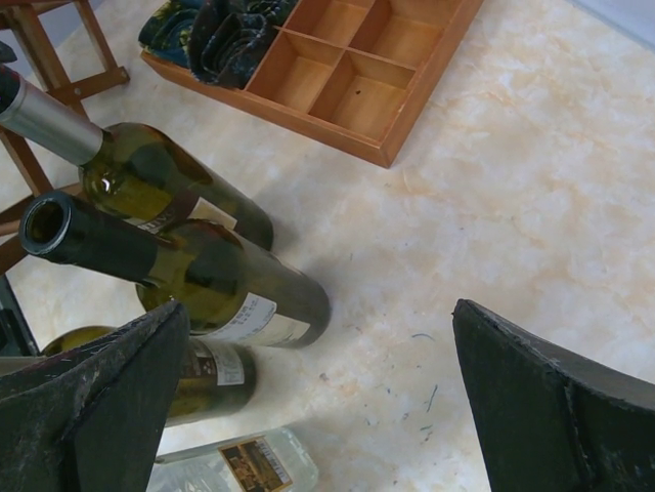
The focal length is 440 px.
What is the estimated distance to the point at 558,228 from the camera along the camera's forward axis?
15.52 inches

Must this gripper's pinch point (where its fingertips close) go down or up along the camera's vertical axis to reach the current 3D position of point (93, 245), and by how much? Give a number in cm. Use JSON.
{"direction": "up", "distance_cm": 2.2}

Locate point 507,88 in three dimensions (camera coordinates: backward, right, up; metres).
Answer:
(-0.443, 0.181, 0.158)

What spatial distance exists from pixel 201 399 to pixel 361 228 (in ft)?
0.718

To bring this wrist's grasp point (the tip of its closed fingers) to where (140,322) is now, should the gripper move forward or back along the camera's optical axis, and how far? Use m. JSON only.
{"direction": "back", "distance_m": 0.030}

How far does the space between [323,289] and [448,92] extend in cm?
24.2

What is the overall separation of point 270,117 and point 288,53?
0.075 m

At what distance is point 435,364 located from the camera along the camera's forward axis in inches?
15.60

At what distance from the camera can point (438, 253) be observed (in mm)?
421

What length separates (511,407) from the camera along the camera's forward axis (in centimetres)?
10.2

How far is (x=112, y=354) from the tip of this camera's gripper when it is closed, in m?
0.069

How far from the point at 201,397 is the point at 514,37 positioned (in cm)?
45.8

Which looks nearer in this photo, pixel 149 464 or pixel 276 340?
pixel 149 464

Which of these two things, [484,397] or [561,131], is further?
[561,131]

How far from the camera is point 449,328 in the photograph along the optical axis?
40.0 cm

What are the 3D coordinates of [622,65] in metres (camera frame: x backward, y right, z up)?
(-0.414, 0.281, 0.172)

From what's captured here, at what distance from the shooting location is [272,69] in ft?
1.619

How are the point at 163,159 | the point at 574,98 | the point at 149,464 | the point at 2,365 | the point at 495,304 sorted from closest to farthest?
the point at 149,464
the point at 2,365
the point at 163,159
the point at 495,304
the point at 574,98

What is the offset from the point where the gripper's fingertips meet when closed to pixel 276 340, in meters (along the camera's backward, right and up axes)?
(-0.213, -0.039, -0.056)

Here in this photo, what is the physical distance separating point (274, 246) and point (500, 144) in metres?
0.252

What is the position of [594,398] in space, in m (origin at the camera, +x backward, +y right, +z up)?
(-0.072, 0.044, -0.025)

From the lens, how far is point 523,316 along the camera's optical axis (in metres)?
0.385

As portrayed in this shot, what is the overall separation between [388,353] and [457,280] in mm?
94

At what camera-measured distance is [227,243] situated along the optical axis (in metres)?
0.271

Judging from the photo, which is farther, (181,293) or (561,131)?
(561,131)

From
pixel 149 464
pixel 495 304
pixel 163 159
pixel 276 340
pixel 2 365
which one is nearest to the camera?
pixel 149 464

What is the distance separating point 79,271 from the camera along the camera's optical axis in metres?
0.551
